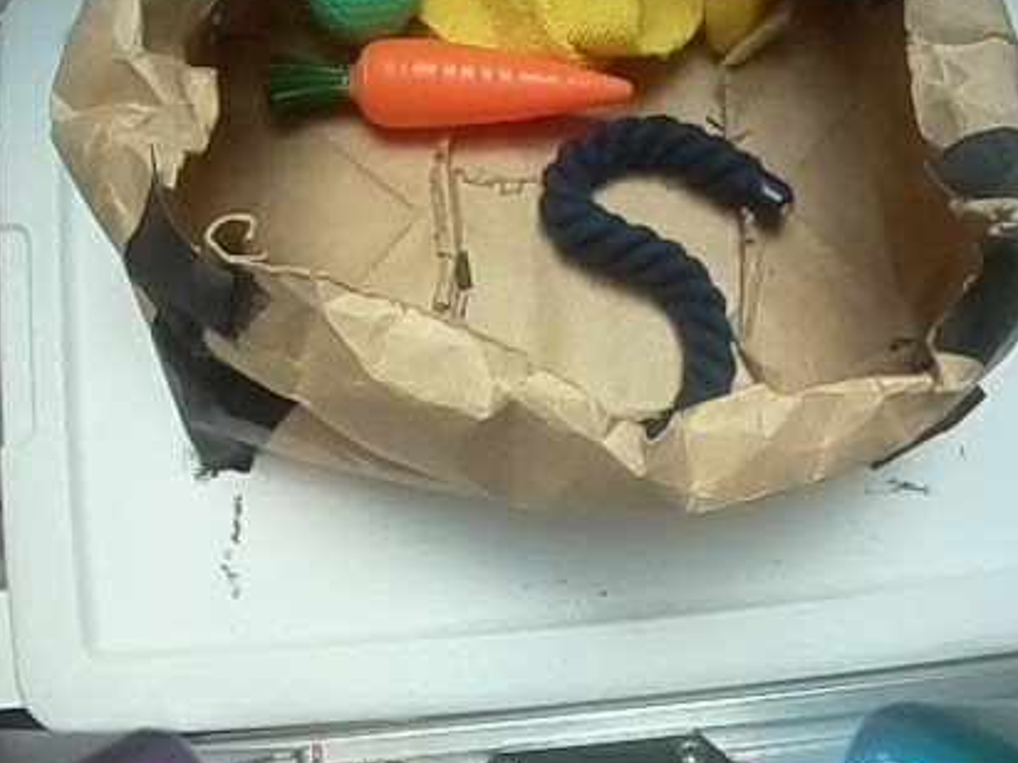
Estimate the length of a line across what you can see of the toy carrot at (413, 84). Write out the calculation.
Real size: about 12.5 cm
Edge pixels: (263, 84), (630, 84)
Size in pixels = 630 - 263 = 367 px
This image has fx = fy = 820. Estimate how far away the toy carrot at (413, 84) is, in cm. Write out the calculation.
Distance from the camera = focal length * real size / size in pixels = 820 * 12.5 / 367 = 27.9 cm
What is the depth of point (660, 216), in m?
0.283
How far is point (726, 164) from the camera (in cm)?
27.7
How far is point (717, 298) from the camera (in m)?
0.277
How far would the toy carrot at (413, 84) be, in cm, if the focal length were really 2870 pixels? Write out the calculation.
Distance from the camera = focal length * real size / size in pixels = 2870 * 12.5 / 367 = 97.8 cm
